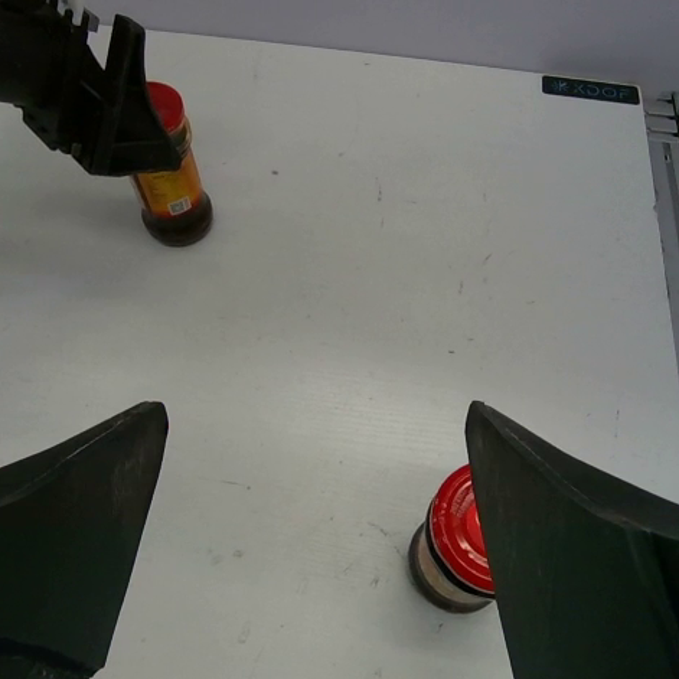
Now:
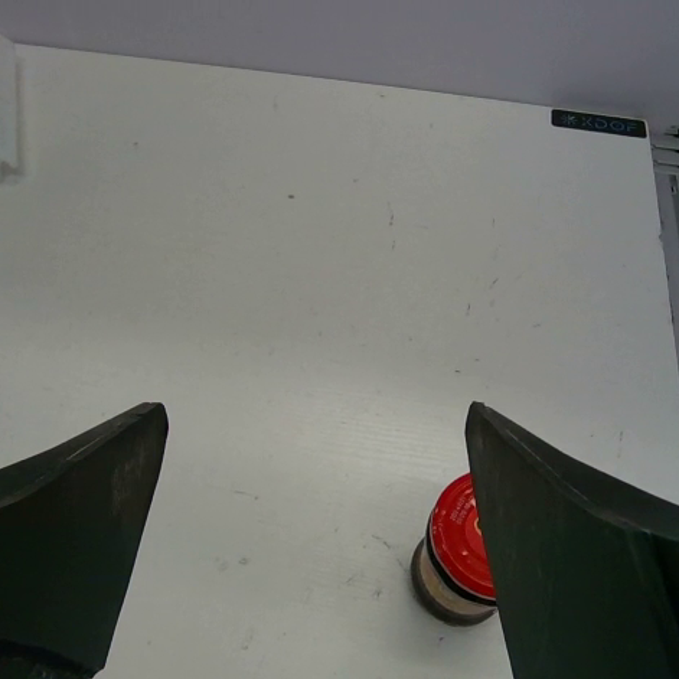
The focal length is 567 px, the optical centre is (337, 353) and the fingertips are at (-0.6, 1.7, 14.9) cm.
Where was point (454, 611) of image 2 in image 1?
[454, 600]
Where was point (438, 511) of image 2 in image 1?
[438, 502]
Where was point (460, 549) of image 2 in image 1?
[460, 542]
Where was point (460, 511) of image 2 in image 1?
[460, 504]
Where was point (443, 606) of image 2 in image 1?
[442, 595]
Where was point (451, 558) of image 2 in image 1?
[451, 551]
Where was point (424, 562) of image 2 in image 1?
[423, 553]
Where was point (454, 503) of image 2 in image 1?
[454, 495]
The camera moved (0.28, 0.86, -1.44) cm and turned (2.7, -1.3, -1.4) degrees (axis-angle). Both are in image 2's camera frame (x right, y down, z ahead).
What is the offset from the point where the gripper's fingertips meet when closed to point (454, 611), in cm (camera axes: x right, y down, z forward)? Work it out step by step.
Match in image 1: (454, 600)
Lens distortion: small
Without the rotation = (454, 600) rotated by (-2.7, 1.3, 1.4) degrees = (464, 637)
Shift in y = 637 - 611 = 26 px
Pixels from centre = 637 - 353 = 284 px
Depth = (focal length * move down - pixels from centre * move ahead) / shift = (567 * 0.86 - 284 * (-1.44)) / 26 = (487.62 - (-408.96)) / 26 = 896.58 / 26 = 34.5 cm
Right of the camera ~ 7.2 cm
Down from the camera ~ 15.9 cm
From the fingertips = (right, down, depth) - fingertips = (7.2, 15.9, 34.5) - (-0.6, 1.7, 14.9) = (7.8, 14.2, 19.6) cm
Between the fingers? no
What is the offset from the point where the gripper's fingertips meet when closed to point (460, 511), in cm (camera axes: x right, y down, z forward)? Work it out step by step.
Match in image 1: (460, 504)
Lens distortion: small
Without the rotation = (460, 504) rotated by (-2.7, 1.3, 1.4) degrees = (471, 537)
Shift in y = 537 - 511 = 26 px
Pixels from centre = 537 - 353 = 184 px
Depth = (focal length * move down - pixels from centre * move ahead) / shift = (567 * 0.86 - 184 * (-1.44)) / 26 = (487.62 - (-264.96)) / 26 = 752.58 / 26 = 28.9 cm
Right of the camera = (x - centre x) * depth / focal length = (460 - 337) * 28.9 / 567 = 6.3 cm
Down from the camera = (y - centre y) * depth / focal length = (511 - 353) * 28.9 / 567 = 8.1 cm
From the fingertips = (right, down, depth) - fingertips = (6.3, 8.1, 28.9) - (-0.6, 1.7, 14.9) = (6.9, 6.4, 14.0) cm
Between the fingers? no
